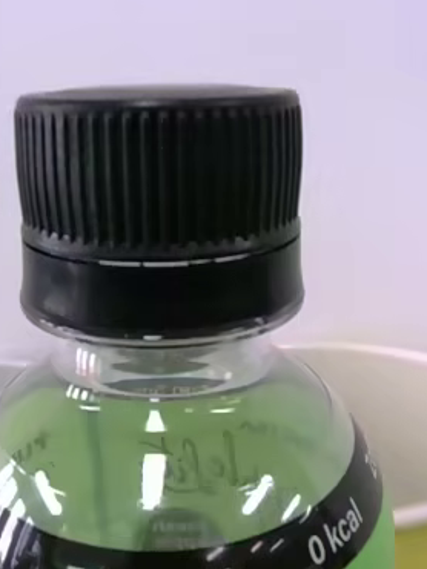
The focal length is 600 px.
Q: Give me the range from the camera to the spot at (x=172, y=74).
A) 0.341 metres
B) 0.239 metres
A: A
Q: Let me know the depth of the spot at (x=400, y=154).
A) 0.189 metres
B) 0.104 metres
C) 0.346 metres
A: C
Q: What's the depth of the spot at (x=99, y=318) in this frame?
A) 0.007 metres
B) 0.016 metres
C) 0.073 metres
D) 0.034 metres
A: C
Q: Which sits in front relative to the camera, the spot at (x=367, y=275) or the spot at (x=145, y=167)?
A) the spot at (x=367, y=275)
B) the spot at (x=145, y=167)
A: B
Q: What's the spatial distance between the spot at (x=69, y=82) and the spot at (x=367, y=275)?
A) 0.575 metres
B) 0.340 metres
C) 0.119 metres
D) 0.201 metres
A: D
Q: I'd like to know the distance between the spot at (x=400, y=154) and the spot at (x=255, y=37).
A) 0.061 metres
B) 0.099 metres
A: B
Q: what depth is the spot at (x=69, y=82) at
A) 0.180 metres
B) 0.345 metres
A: B
